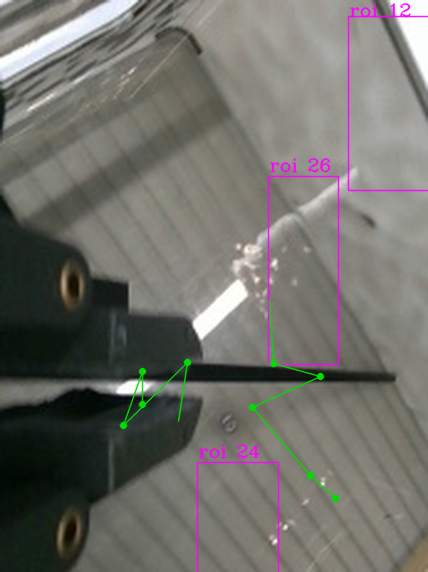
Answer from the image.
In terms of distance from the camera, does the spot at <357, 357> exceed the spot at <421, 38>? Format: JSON {"result": false}
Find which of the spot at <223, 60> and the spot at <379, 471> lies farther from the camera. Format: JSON {"result": "spot at <379, 471>"}
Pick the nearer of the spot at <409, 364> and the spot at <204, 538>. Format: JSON {"result": "spot at <204, 538>"}
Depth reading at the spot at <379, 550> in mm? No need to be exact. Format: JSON {"result_mm": 230}
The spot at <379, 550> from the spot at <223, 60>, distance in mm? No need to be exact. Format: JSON {"result_mm": 211}
